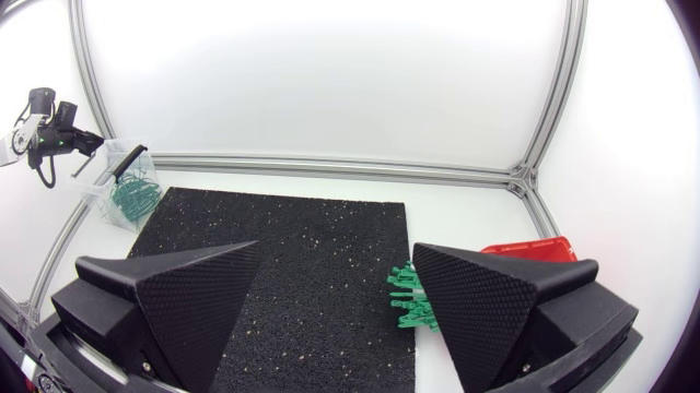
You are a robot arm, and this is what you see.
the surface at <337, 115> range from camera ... 54 cm.
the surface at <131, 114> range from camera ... 56 cm.
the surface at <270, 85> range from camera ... 50 cm.
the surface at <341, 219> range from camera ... 49 cm.
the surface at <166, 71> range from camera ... 47 cm.
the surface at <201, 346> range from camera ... 6 cm.
